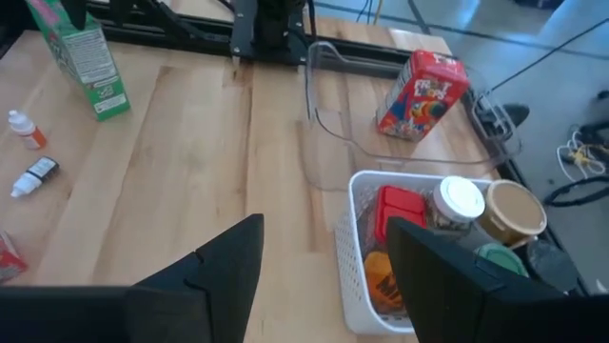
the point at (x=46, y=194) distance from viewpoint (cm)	31.9
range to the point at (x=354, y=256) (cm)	27.9
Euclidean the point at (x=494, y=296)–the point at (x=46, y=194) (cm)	40.0
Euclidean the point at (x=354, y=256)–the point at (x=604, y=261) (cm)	192.1
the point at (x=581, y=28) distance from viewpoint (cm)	331.1
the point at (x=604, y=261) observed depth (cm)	150.2
